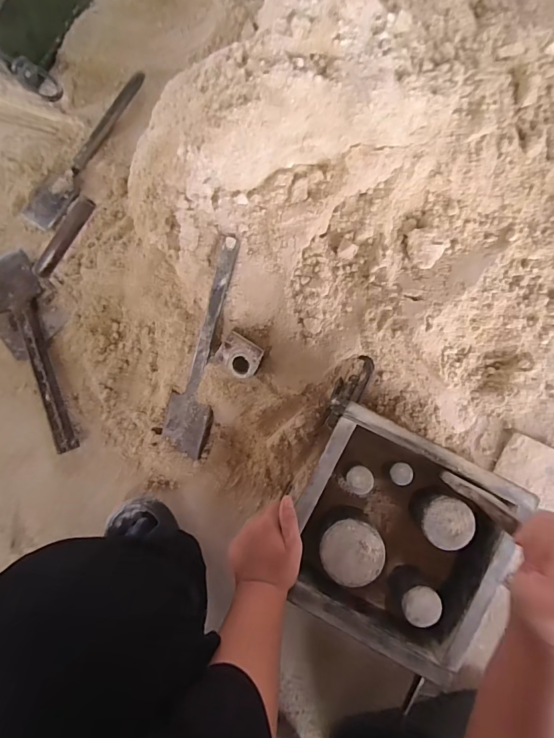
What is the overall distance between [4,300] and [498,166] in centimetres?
75.3

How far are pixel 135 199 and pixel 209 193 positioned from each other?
124 millimetres

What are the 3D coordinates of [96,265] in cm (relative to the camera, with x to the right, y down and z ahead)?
(-28.8, -16.5, 62.3)

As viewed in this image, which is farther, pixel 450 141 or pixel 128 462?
pixel 128 462

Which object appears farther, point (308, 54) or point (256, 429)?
point (256, 429)

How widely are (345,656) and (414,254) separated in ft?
1.86

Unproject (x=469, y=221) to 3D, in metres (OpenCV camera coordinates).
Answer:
(0.269, -0.206, 0.545)

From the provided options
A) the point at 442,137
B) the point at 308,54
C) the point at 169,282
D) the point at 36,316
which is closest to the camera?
the point at 308,54

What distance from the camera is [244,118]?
418 millimetres

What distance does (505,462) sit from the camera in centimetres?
56.5

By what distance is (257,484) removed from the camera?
0.58m

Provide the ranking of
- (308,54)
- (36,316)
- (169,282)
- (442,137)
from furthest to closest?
(36,316) > (169,282) > (442,137) > (308,54)

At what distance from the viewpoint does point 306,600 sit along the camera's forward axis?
448 mm

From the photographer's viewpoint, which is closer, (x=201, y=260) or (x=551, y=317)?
(x=201, y=260)

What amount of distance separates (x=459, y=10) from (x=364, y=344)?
17.07 inches

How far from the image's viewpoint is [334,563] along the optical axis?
1.480 feet

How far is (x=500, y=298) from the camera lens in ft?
1.83

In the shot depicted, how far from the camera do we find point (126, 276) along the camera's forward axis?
581 mm

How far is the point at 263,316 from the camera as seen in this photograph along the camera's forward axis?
0.53 meters

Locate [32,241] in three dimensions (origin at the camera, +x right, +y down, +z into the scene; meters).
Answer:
(-0.400, -0.208, 0.639)

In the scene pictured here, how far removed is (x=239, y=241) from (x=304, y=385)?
20.9 cm

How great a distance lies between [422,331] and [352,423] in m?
0.17

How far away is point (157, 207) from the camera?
51.1 centimetres
